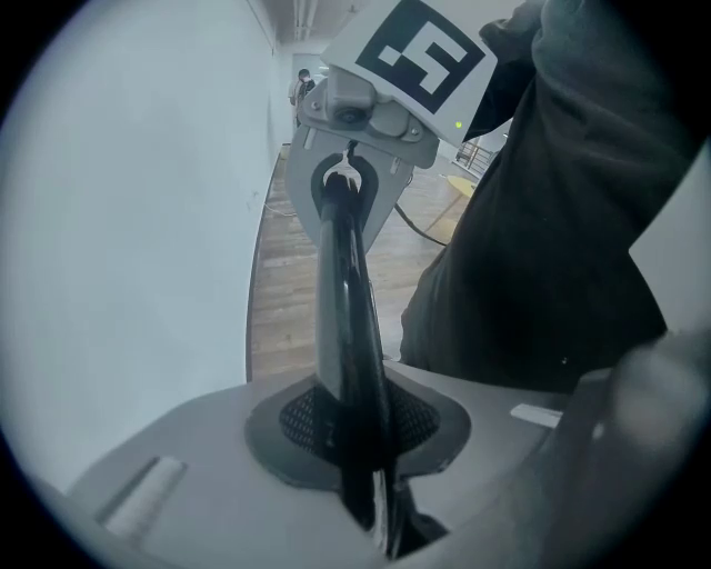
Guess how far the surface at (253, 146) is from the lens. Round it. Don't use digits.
One hundred twenty-four centimetres
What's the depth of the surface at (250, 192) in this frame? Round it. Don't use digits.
One hundred twenty-four centimetres
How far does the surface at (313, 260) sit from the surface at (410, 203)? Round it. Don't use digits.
One hundred seventy-five centimetres
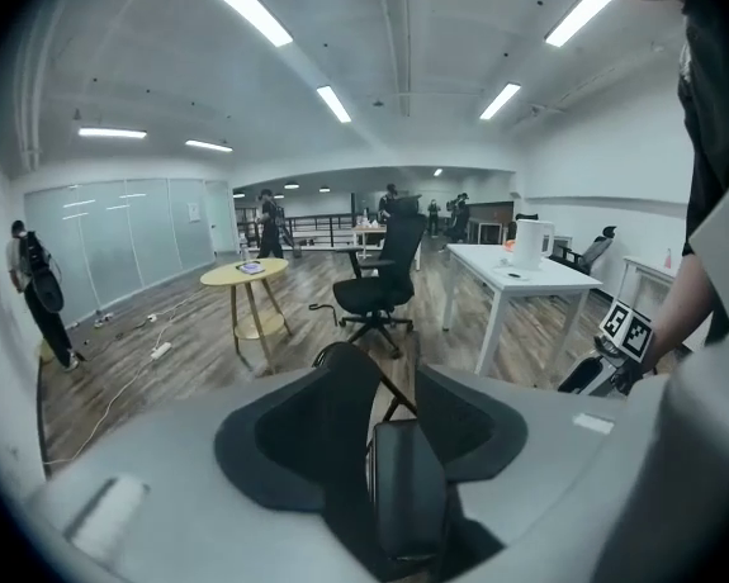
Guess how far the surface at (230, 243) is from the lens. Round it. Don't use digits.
Five hundred forty-one centimetres
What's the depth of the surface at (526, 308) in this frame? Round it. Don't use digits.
One hundred seventy-six centimetres
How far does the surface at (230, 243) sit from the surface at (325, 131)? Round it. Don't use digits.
Four hundred forty-eight centimetres
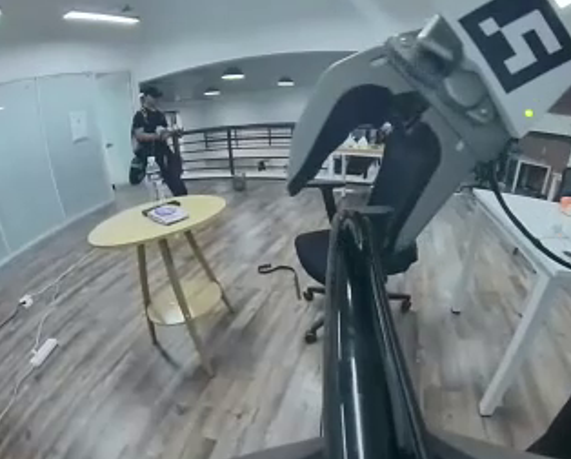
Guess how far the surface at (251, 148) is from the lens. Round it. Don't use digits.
Five hundred sixty-seven centimetres
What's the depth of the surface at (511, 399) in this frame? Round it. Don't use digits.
Seventy-six centimetres
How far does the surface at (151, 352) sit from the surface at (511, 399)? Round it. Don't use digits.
One hundred eighty-eight centimetres
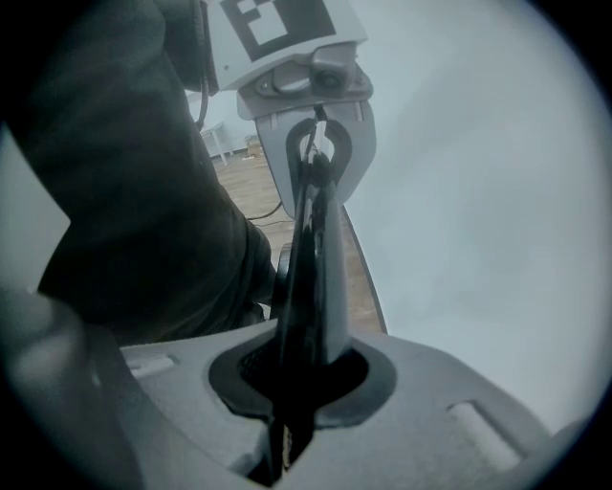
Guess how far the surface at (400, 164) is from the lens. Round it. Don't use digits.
Fifty-five centimetres
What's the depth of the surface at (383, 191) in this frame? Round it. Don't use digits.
Seventy-four centimetres
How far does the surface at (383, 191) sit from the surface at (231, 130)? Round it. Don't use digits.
Three hundred twenty-eight centimetres
